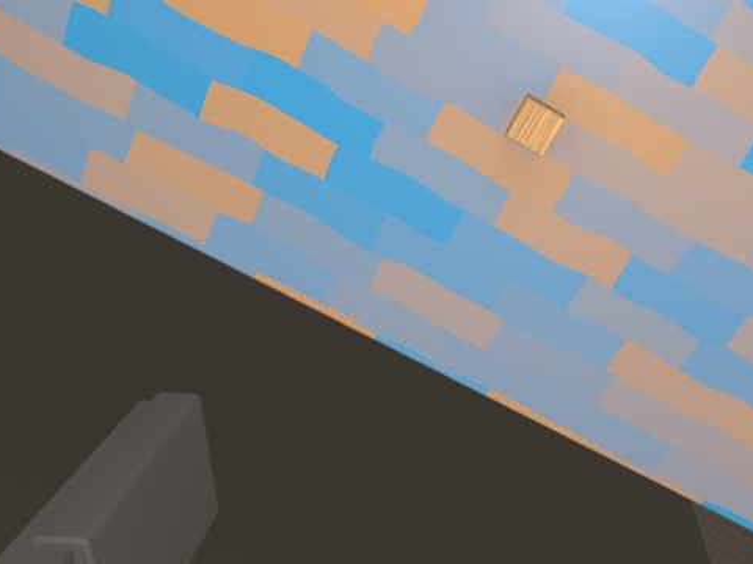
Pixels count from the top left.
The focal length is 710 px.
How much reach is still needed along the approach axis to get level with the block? 265 mm along the approach axis.
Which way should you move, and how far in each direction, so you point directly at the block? Just 14 mm to the right and 8 mm up.
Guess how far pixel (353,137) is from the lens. Somewhere near 388 mm.
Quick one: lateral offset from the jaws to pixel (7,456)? Close to 274 mm to the left.
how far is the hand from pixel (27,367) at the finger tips 449 mm from the fingertips.
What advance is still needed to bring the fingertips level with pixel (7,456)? About 220 mm.
